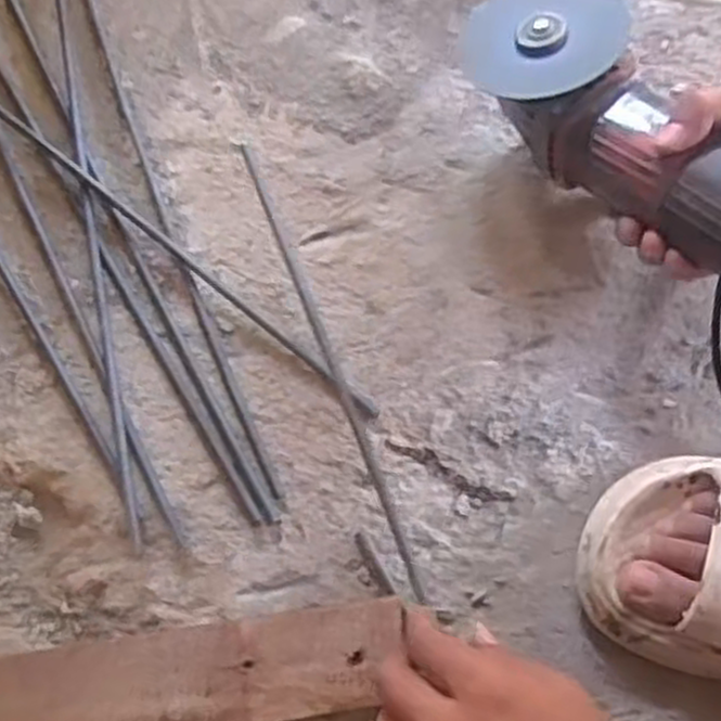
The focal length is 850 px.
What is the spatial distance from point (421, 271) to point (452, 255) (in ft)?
0.08

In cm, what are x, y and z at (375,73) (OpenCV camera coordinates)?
(0.9, -19.4, 60.2)

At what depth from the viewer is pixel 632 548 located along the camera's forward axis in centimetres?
48.7

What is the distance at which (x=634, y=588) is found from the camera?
474 mm

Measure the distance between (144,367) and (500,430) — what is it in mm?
227

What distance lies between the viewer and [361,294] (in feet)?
1.83

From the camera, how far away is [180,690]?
0.43m

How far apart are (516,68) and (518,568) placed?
29.4cm

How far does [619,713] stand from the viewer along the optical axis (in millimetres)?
480

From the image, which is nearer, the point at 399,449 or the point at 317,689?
the point at 317,689

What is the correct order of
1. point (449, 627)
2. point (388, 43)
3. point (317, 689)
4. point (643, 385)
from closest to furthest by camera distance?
1. point (317, 689)
2. point (449, 627)
3. point (643, 385)
4. point (388, 43)

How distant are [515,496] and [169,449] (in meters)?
0.21

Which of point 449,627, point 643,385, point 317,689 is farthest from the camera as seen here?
point 643,385

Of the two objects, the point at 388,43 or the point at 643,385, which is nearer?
the point at 643,385

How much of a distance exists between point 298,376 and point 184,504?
107 millimetres

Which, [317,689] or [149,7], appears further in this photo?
[149,7]

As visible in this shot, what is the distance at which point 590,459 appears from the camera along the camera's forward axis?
1.725 ft

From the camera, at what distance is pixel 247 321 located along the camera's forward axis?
0.54 meters

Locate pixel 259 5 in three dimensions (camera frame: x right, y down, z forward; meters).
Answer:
(-0.073, -0.249, 0.623)

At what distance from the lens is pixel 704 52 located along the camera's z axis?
62.6cm

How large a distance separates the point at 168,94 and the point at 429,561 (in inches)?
14.34

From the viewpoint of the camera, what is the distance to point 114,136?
1.912ft

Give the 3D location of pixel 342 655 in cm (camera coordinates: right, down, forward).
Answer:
(-1.0, 15.8, 44.3)
